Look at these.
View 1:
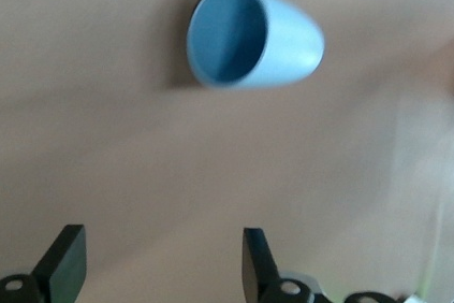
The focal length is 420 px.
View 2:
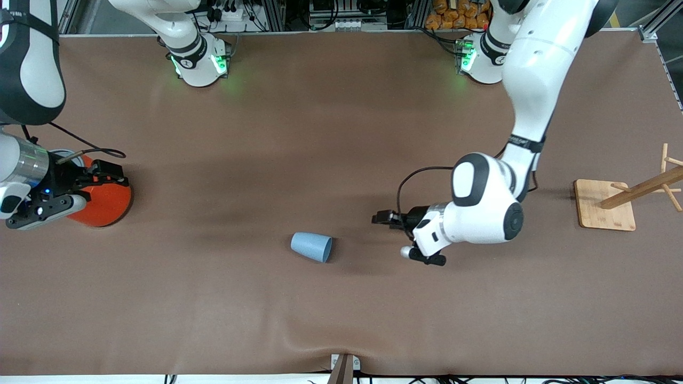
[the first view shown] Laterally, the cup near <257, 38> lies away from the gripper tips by 6 centimetres right.
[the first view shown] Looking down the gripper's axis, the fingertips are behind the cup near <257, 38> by 16 centimetres.
